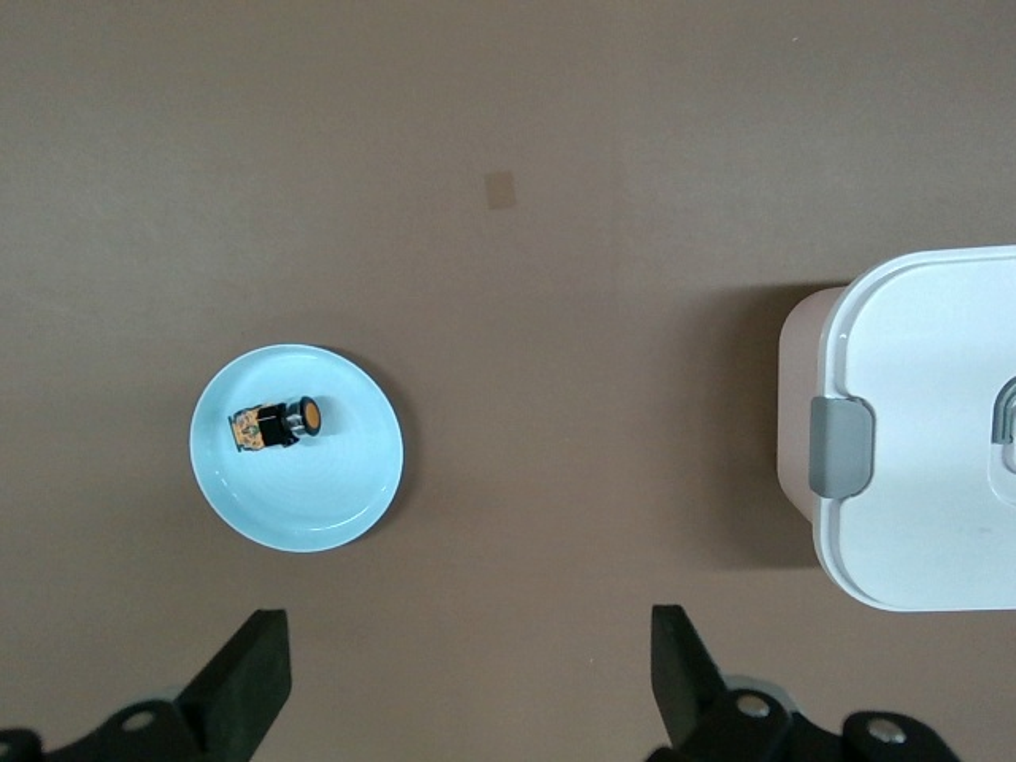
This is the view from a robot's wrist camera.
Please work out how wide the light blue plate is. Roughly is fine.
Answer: about 186 mm
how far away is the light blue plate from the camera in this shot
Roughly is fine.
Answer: about 555 mm
